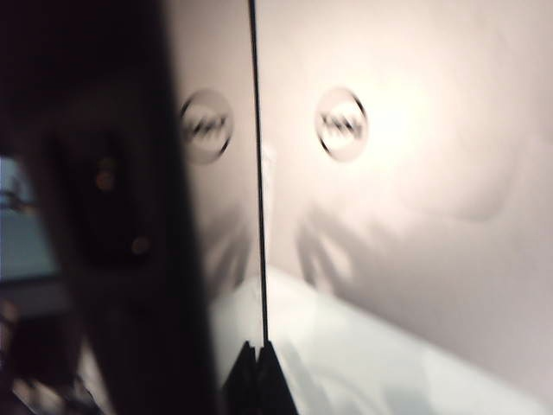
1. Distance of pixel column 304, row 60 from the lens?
0.278 metres
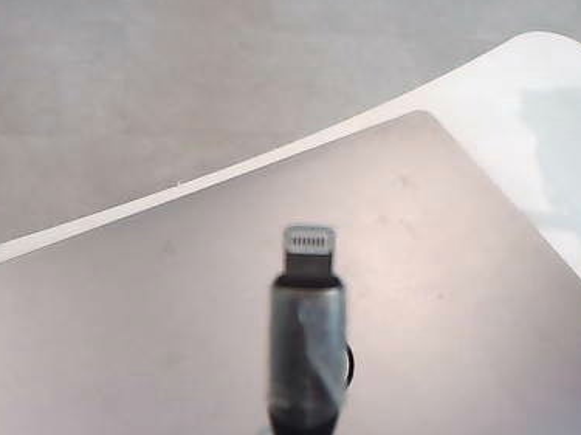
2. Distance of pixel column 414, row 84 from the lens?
1.516 metres
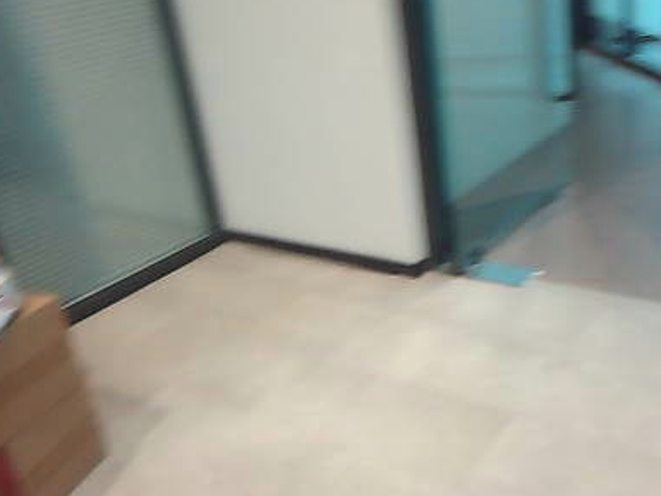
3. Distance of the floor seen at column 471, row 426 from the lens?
1.889 metres
